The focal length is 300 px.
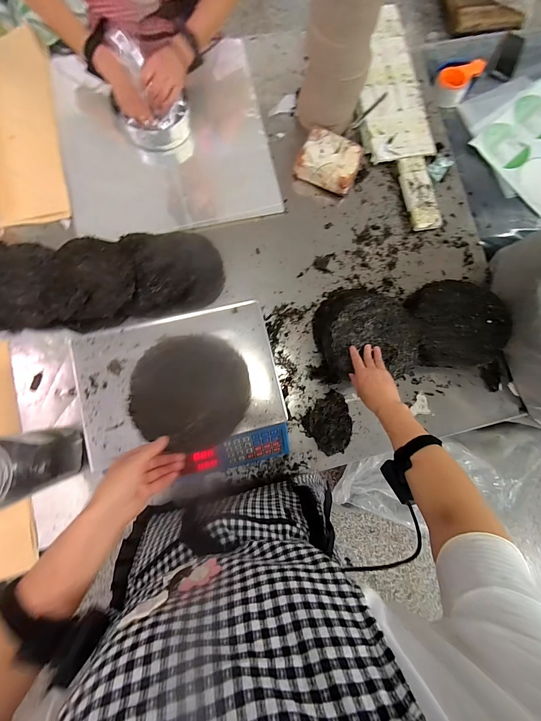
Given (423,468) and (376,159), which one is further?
(376,159)

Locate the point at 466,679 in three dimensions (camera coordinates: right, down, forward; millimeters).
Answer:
(128, 210, 196)

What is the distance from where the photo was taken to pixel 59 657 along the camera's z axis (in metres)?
0.314

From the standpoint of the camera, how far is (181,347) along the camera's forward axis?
489 millimetres

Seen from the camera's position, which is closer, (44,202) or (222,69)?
(44,202)

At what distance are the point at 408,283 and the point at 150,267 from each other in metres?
0.653

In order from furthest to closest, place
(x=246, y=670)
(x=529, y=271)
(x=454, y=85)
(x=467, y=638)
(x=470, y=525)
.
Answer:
(x=454, y=85)
(x=529, y=271)
(x=470, y=525)
(x=467, y=638)
(x=246, y=670)

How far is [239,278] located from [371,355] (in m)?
0.367

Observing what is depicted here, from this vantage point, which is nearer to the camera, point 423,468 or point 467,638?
point 467,638

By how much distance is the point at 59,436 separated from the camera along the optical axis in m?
0.595

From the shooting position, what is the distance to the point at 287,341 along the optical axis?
0.739 metres

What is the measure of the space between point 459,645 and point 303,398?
1.712 ft

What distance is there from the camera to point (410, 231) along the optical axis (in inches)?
32.11

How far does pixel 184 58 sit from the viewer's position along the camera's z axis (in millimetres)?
709

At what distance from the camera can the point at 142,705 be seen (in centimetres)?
17.8

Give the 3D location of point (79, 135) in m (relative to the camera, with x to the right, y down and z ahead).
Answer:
(-0.464, -0.547, 0.725)

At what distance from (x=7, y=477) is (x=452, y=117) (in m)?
1.525

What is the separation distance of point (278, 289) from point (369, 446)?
1.479 feet

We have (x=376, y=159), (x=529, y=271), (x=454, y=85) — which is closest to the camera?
(x=529, y=271)

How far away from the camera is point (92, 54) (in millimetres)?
674

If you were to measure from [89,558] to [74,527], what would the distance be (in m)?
0.038

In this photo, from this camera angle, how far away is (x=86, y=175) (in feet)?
2.405

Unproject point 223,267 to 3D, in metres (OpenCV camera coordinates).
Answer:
(-0.115, -0.229, 0.738)
